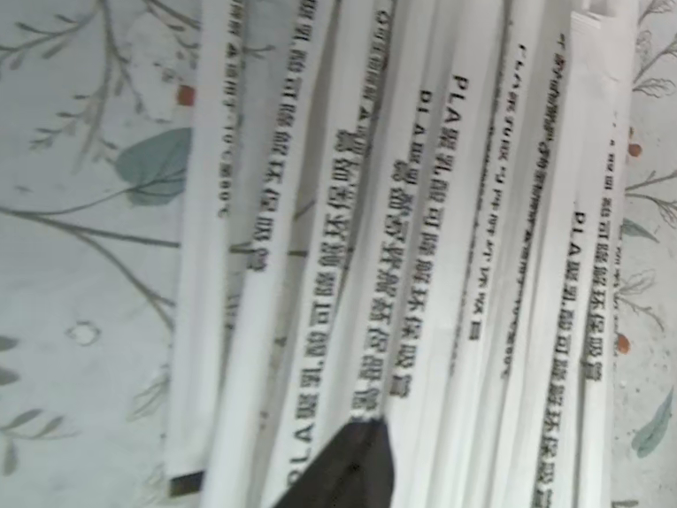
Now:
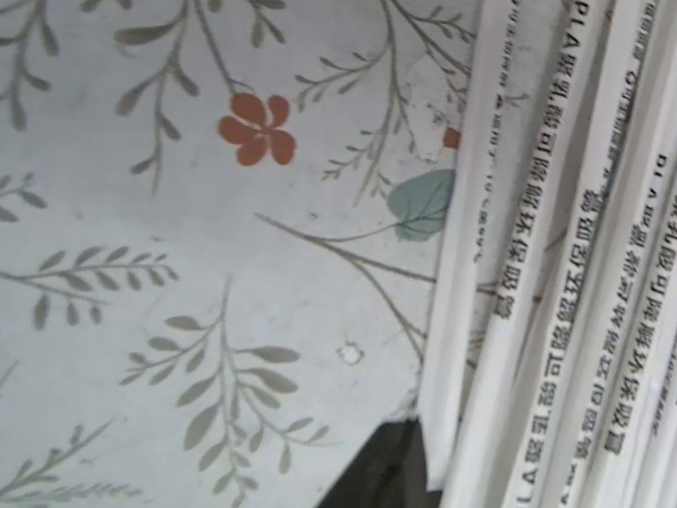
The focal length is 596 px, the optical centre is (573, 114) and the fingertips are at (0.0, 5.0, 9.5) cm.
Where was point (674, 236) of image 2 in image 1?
[444, 167]
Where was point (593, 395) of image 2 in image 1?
[371, 340]
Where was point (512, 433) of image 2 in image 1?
[280, 391]
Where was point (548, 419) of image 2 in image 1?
[320, 371]
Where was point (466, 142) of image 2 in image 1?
[201, 96]
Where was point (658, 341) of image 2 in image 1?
[441, 276]
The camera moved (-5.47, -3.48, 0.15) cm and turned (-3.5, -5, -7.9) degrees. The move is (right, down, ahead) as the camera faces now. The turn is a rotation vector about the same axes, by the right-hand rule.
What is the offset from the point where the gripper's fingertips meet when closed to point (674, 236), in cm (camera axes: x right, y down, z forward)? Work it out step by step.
Match in image 1: (444, 167)
Lens distortion: small
With the camera's turn undone = (444, 167) rotated by (3.5, 5, 7.9) degrees = (494, 116)
Disparity in x = 494 − 674 = -180 px
Pixels from centre = 494 − 573 = -79 px
Depth = (focal length × move right − pixels from centre × move ahead) ÷ disparity = (596 × (-5.47) − (-79) × 0.15) ÷ (-180) = (-3260.12 − (-11.85)) ÷ (-180) = -3248.27 ÷ (-180) = 18.0 cm
Right of the camera ≈ 3.1 cm
Down from the camera ≈ 3.5 cm
Offset = (right, down, depth) − fingertips = (3.1, 3.5, 18.0) − (0.0, 5.0, 9.5) = (3.1, -1.5, 8.5) cm
Would closing now pinch that exact spot? no
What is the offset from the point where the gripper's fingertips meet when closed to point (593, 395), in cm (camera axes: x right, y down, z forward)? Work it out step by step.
Match in image 1: (371, 340)
Lens distortion: small
With the camera's turn undone = (371, 340) rotated by (3.5, 5, 7.9) degrees = (406, 269)
Disparity in x = 406 − 593 = -187 px
Pixels from centre = 406 − 573 = -167 px
Depth = (focal length × move right − pixels from centre × move ahead) ÷ disparity = (596 × (-5.47) − (-167) × 0.15) ÷ (-187) = (-3260.12 − (-25.05)) ÷ (-187) = -3235.07 ÷ (-187) = 17.3 cm
Right of the camera ≈ 0.6 cm
Down from the camera ≈ 7.7 cm
Offset = (right, down, depth) − fingertips = (0.6, 7.7, 17.3) − (0.0, 5.0, 9.5) = (0.6, 2.7, 7.8) cm
Would closing now pinch that exact spot? no
